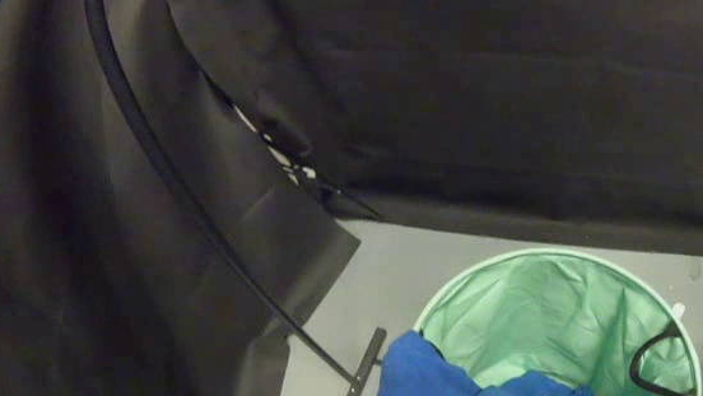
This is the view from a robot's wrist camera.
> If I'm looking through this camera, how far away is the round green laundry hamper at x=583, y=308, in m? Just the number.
0.503
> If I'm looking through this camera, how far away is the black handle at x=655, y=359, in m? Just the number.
0.362
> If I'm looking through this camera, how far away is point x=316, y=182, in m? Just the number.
1.072
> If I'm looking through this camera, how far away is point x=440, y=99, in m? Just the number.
0.792
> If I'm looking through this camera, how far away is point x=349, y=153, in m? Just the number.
0.992
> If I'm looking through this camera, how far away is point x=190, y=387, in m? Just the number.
0.729
